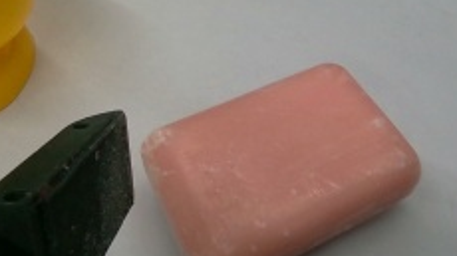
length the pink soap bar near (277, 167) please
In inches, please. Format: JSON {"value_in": 2.9}
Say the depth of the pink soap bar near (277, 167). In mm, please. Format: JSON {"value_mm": 128}
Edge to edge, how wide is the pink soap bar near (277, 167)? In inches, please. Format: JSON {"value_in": 2.0}
